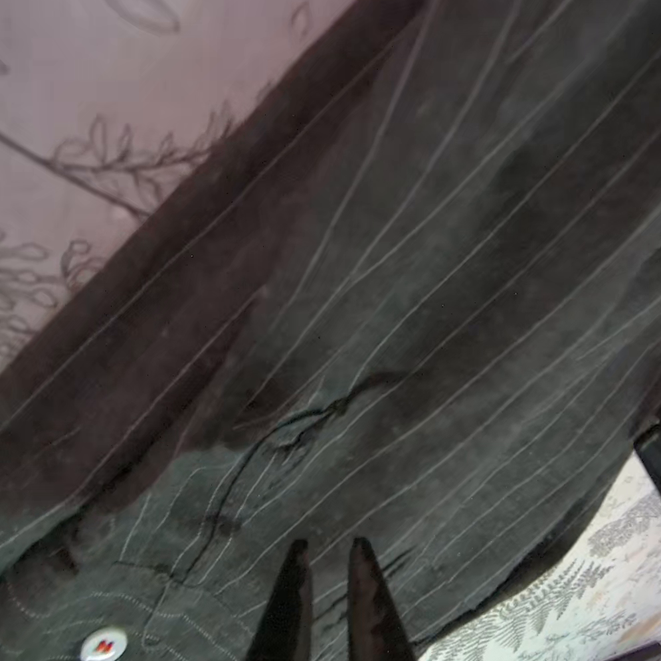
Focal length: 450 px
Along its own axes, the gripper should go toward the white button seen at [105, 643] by 0.060 meters to the left and 0.041 meters down.
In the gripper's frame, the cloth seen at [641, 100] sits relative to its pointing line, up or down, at 0.082 meters up.
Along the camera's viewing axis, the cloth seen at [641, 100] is 0.093 meters out.
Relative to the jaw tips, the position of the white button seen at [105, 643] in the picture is lower.
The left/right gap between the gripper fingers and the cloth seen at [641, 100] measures 0.066 meters to the right.
